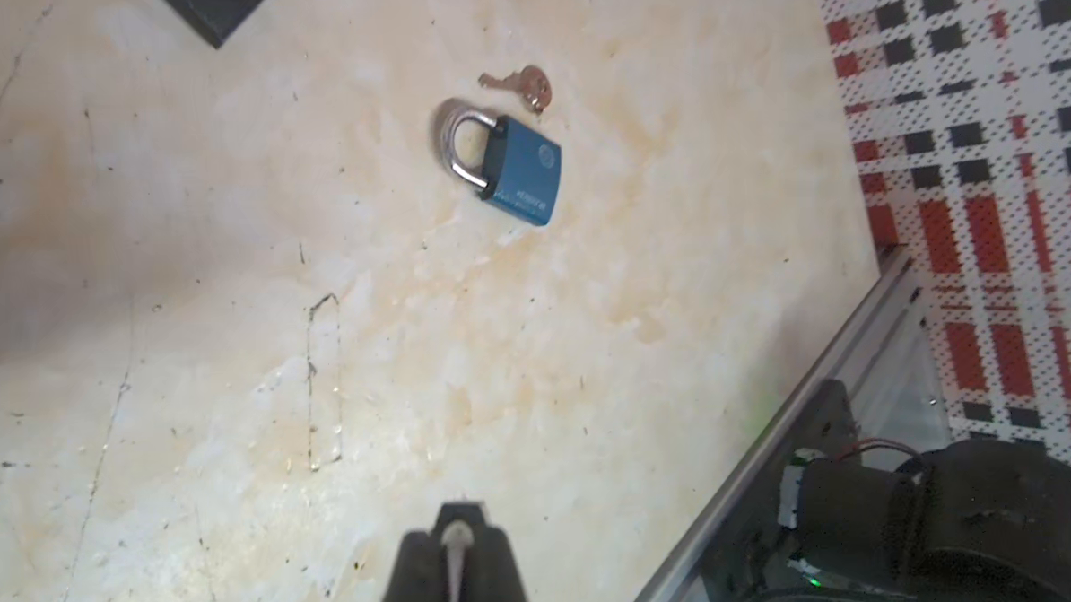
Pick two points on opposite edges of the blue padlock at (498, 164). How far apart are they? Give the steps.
Physical span ≈ 3.5 cm
Edge pixels: (482, 197), (520, 123)
Span in pixels = sqrt((520 - 482)^2 + (197 - 123)^2) = 83 px
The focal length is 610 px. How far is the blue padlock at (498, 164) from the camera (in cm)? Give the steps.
Distance from the camera = focal length * physical span / span in pixels = 610 * 3.5 / 83 = 25.7 cm
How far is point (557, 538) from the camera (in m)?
0.280
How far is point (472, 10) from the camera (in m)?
0.271
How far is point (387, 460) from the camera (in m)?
0.229
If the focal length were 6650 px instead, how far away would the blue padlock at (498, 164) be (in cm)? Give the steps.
Distance from the camera = focal length * physical span / span in pixels = 6650 * 3.5 / 83 = 280.4 cm
